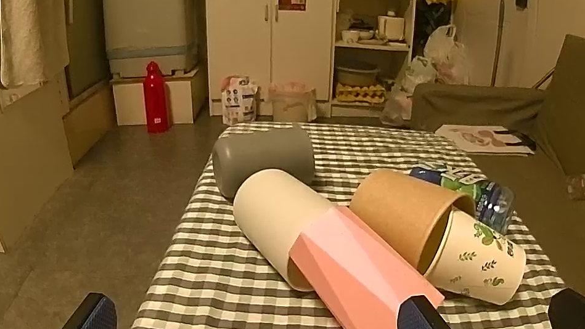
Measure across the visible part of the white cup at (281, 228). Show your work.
Physical size: about 6.8 cm
Edges: (263, 255), (310, 188)
Apparent size = sqrt((310 - 263)^2 + (255 - 188)^2) = 82 px
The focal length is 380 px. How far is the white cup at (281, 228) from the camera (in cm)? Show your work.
Depth = focal length * physical size / apparent size = 380 * 6.8 / 82 = 31.5 cm
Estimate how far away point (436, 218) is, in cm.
26.0
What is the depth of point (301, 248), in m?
0.25
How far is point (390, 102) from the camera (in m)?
2.09
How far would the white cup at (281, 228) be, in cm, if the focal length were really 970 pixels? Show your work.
Depth = focal length * physical size / apparent size = 970 * 6.8 / 82 = 80.4 cm
